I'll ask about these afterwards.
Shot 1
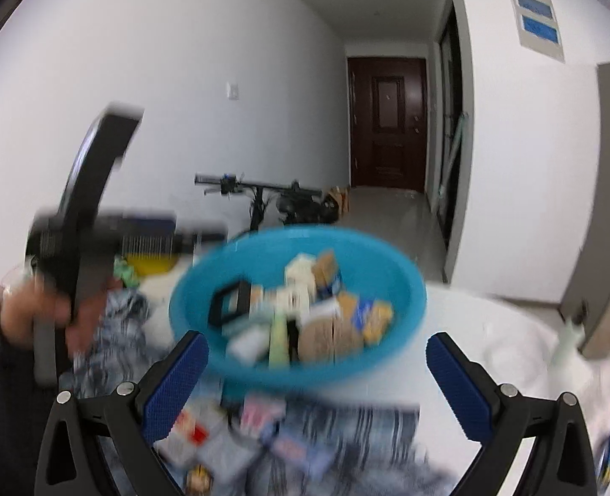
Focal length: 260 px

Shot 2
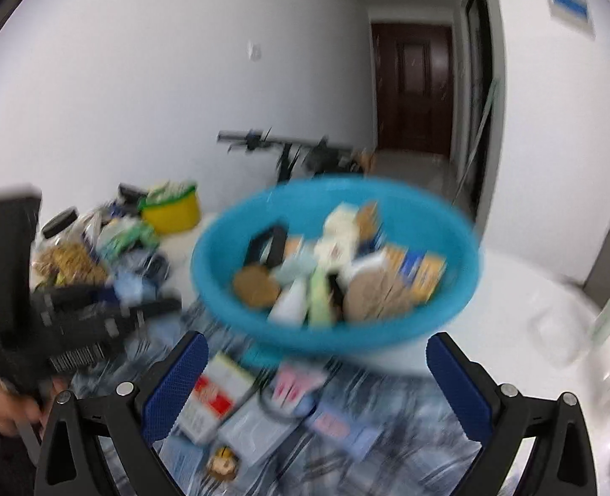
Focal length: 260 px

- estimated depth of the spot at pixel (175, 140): 83.4cm
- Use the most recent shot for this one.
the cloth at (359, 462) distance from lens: 16.1cm
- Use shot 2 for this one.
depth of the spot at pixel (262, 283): 30.6cm
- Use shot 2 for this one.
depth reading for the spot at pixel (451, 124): 308.7cm
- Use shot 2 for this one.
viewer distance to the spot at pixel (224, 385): 21.9cm
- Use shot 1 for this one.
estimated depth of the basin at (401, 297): 32.8cm
